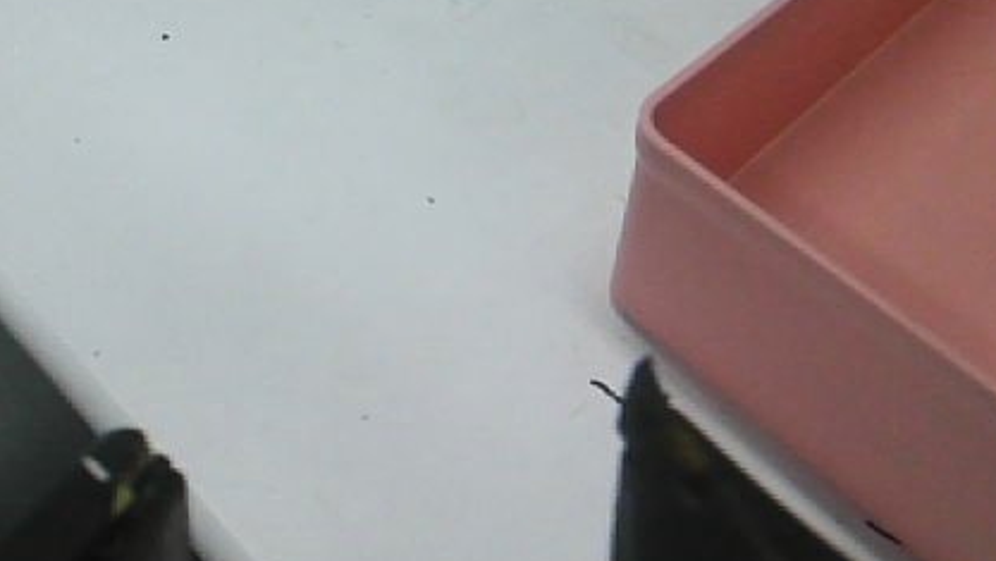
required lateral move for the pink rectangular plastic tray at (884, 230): right
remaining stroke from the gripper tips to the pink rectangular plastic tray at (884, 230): 12.7 inches
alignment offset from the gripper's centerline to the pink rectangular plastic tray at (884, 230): 7.6 inches right, 4.1 inches down
